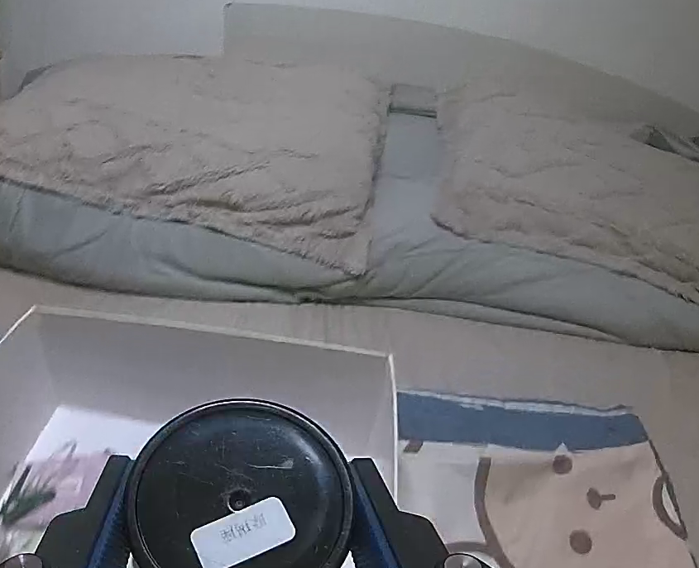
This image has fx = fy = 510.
i need the depth for the spot at (613,392)
[centimeters] Format: JSON
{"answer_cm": 61.3}
nearer the camera? the spot at (545,376) or the spot at (91,442)
Format: JSON
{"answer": "spot at (91,442)"}
Camera distance of the spot at (111,56)? [centimeters] Format: JSON
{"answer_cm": 92.7}
How far off is the spot at (308,295) from whoever took this picture? [centimeters] Format: JSON
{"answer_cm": 71.5}
need distance the spot at (550,318) to the spot at (545,376)
[centimeters] Format: JSON
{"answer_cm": 13.6}
Is the distance from the camera to the spot at (550,318) smaller than the distance from the camera to the spot at (4,30)? Format: JSON
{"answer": true}
Estimate the real-world distance between the spot at (308,295) and the spot at (4,30). [centimeters] Format: JSON
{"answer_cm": 99.1}
